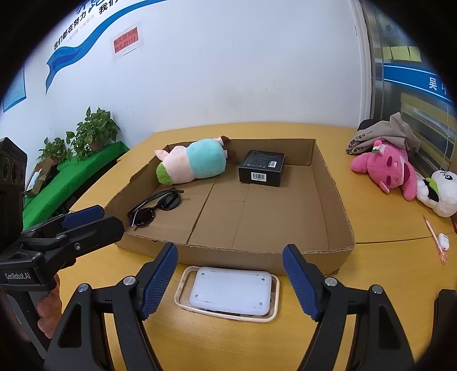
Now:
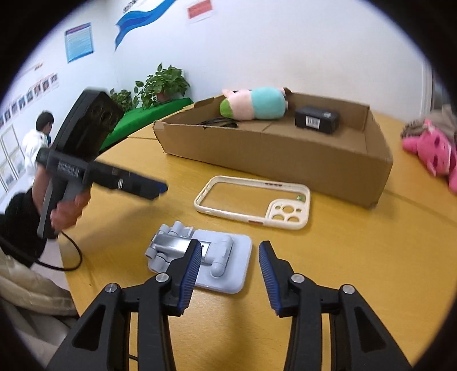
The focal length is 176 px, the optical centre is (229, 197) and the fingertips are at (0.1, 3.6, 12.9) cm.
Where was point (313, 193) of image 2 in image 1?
[281, 278]
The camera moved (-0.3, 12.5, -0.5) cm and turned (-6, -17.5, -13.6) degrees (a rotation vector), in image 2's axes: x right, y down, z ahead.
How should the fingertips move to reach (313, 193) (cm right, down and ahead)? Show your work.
Same point in image 1: (281, 278)
Lens distortion: too large to triangulate
Estimated depth ~ 22.9 cm
Right of the camera ~ 11.9 cm
Down from the camera ~ -0.6 cm
Offset = (right, down, depth) - fingertips = (11.9, -0.6, 22.9) - (0.1, 3.6, 12.9) = (11.8, -4.2, 10.0) cm
Between the fingers? no
